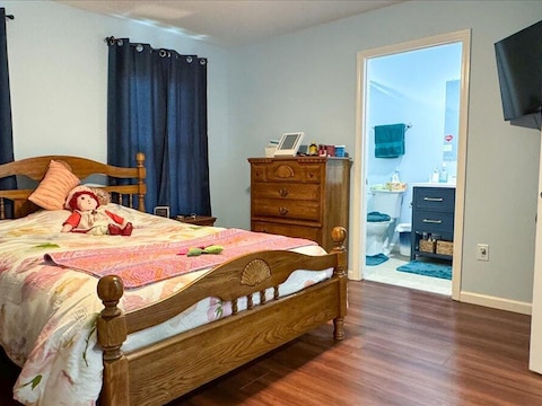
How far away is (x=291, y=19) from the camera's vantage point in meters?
3.79

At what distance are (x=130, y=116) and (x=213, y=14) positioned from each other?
3.80 ft

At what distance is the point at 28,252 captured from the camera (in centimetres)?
201

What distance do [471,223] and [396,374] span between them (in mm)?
1619

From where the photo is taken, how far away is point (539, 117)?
8.75 ft

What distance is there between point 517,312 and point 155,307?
2.74m

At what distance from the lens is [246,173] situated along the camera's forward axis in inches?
185

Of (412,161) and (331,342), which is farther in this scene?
(412,161)

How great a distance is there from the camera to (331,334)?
266 centimetres

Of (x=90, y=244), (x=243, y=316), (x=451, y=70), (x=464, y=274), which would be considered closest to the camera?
(x=243, y=316)

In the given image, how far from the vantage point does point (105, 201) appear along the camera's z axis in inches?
124

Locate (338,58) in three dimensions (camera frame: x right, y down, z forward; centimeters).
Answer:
(62, -135, 389)

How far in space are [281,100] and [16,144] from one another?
8.16 feet

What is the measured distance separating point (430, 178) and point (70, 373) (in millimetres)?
4628

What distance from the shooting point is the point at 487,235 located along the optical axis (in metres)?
3.21

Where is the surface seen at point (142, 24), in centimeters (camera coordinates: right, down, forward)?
(-119, -166, 378)

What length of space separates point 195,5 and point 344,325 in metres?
2.73

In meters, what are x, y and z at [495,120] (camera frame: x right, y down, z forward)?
(1.63, -0.60, 3.12)

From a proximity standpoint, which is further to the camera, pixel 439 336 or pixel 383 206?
pixel 383 206

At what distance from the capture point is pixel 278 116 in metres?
4.37

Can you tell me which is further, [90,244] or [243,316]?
[90,244]

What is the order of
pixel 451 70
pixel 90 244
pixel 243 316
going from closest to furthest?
pixel 243 316, pixel 90 244, pixel 451 70

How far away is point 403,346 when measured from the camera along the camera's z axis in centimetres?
249
